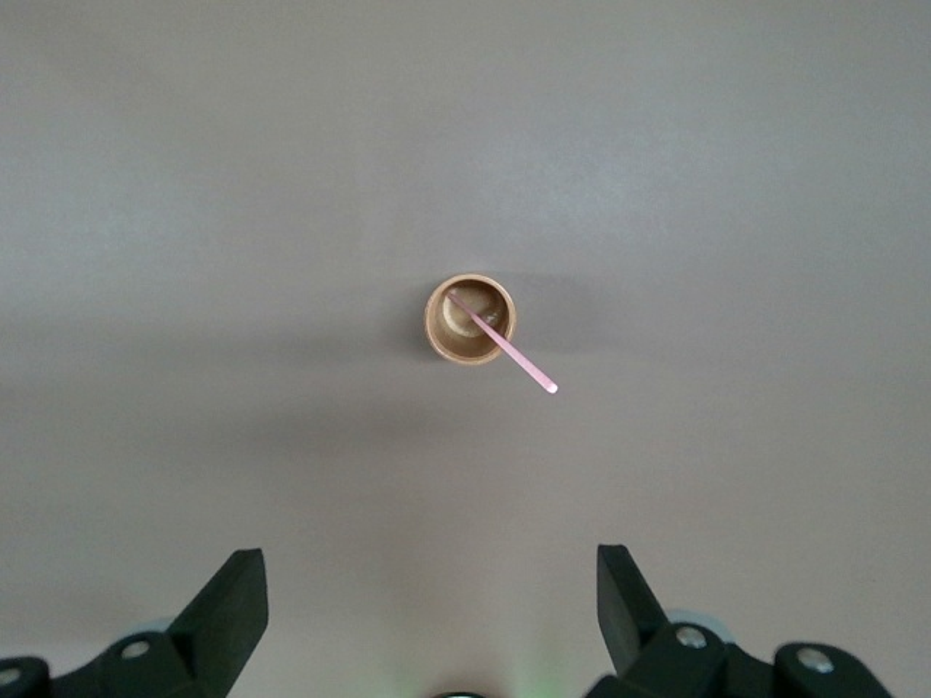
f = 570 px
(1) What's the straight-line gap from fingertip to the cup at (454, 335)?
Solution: 0.449 m
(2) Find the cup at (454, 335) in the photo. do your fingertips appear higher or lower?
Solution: lower
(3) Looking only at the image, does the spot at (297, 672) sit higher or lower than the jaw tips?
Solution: lower
